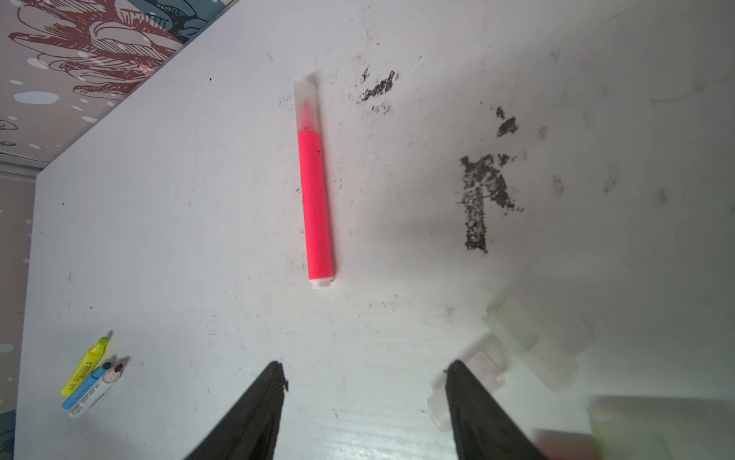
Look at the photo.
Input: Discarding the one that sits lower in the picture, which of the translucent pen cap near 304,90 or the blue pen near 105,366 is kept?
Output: the translucent pen cap
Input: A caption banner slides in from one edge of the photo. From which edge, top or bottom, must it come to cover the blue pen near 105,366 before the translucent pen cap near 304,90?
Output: bottom
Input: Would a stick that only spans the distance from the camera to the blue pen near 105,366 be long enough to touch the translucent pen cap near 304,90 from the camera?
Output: yes
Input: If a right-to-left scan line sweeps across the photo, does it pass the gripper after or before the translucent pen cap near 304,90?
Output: before
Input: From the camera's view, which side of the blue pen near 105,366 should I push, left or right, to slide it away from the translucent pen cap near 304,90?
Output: right
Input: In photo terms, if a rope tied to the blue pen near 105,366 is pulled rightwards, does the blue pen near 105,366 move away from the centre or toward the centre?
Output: toward the centre
